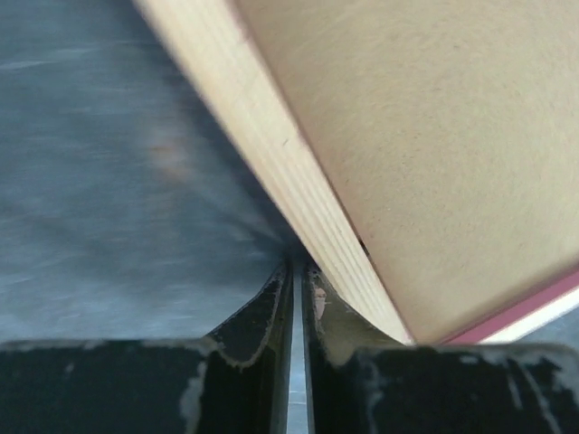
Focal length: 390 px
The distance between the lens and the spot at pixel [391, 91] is 0.116 m.
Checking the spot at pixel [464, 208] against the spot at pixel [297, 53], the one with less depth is the spot at pixel [297, 53].
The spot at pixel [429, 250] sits 0.155 m from the camera.
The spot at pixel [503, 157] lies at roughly 0.139 m from the camera.
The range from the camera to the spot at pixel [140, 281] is 0.136 m.
